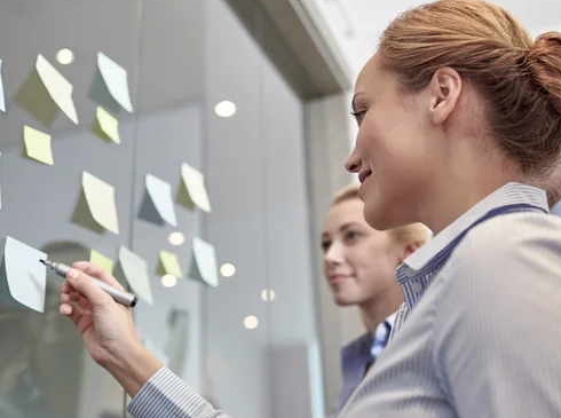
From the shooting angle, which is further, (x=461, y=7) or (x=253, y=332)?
(x=253, y=332)

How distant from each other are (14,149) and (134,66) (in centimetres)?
41

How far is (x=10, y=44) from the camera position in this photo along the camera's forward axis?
3.65 feet

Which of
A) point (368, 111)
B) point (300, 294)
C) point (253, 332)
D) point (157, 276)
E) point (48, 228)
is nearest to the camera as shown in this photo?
point (368, 111)

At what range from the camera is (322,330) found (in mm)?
2224

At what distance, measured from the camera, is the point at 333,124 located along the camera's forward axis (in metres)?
2.51

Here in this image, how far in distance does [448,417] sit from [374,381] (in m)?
0.08

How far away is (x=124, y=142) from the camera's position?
1.34 metres

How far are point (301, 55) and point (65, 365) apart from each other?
58.6 inches

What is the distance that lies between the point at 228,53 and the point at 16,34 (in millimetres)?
813

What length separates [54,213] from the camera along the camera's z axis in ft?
3.74

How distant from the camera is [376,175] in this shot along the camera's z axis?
845 millimetres

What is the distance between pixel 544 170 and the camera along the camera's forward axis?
2.74 feet

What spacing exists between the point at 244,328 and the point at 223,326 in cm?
11

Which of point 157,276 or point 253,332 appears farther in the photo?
point 253,332

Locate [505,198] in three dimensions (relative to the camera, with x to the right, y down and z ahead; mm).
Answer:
(226, -10, 723)

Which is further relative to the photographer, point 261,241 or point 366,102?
point 261,241

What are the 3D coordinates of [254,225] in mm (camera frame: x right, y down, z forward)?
(-66, 41, 1866)

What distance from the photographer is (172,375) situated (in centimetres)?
102

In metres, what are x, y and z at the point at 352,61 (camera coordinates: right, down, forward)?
(0.25, -0.52, 2.55)

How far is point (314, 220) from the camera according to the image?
7.62ft

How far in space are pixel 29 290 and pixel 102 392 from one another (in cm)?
23

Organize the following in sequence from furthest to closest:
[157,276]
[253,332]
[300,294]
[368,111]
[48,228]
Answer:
1. [300,294]
2. [253,332]
3. [157,276]
4. [48,228]
5. [368,111]
